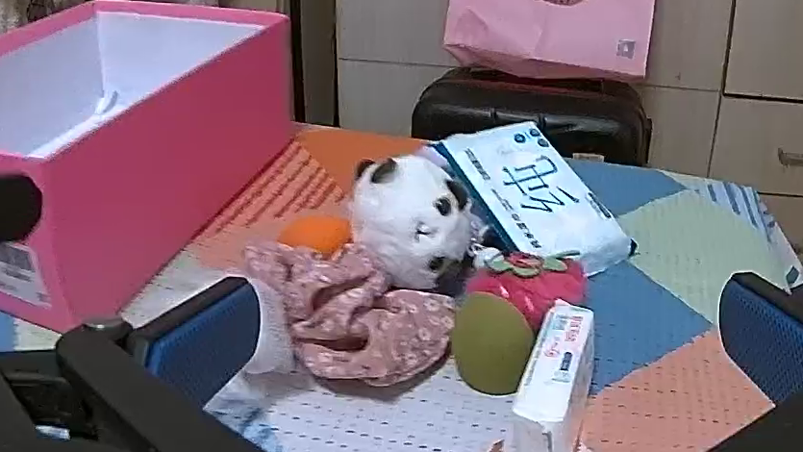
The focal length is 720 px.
Because of the white tissue pack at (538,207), which side of the frame is the safe lane, right or left?
Answer: Left
If your eyes travel up the frame, which of the white tissue pack or the sponge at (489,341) is the final one they meet?
Answer: The white tissue pack
When the white tissue pack is dragged toward the photo's centre, which side of it trails, right or left?
Answer: Right
For the black suitcase at (596,119) to come early in a sideways sweep across the picture, which side should the sweep start on, right or left?
Answer: Right
